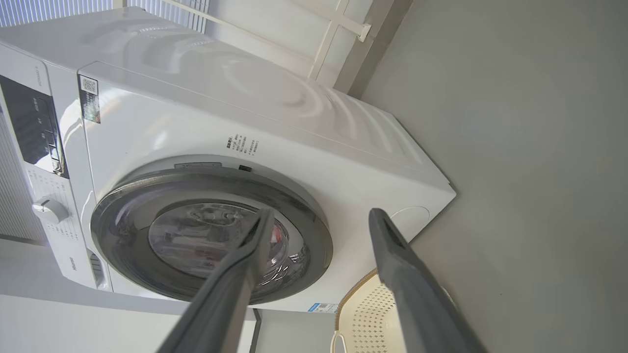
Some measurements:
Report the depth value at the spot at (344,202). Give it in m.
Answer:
0.492 metres.
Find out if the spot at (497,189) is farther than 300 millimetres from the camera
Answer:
Yes.
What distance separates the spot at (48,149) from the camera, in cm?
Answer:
37.2 centimetres.
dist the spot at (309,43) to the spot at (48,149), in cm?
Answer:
100.0 centimetres.
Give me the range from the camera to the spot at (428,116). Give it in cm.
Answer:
69.2 centimetres.
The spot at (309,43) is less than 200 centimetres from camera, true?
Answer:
Yes.
